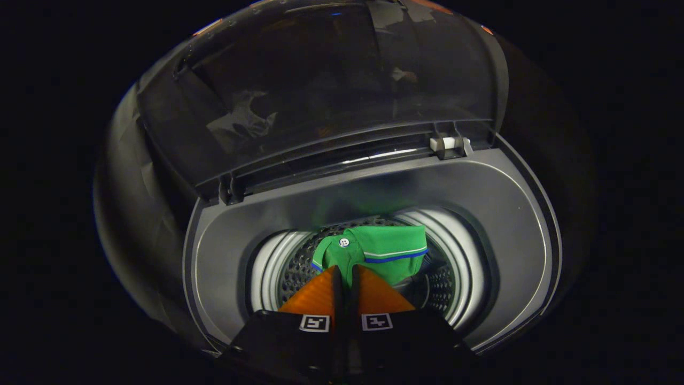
the depth at the dark tinted lid at 331,85 in centimeters? 11.7 cm
Give me the depth of the green garment at 385,254. In centimeters, please. 14.3 cm
Straight-line distance, the green garment at 385,254 to the dark tinted lid at 331,85 in centimeters? 17.6 cm
nearer the camera? point 482,153 or point 206,185 Point 482,153
camera to point 216,165 distance pls
In centimeters, please. 15.6 cm
Range to point 321,223 in centimeters? 21.1 cm
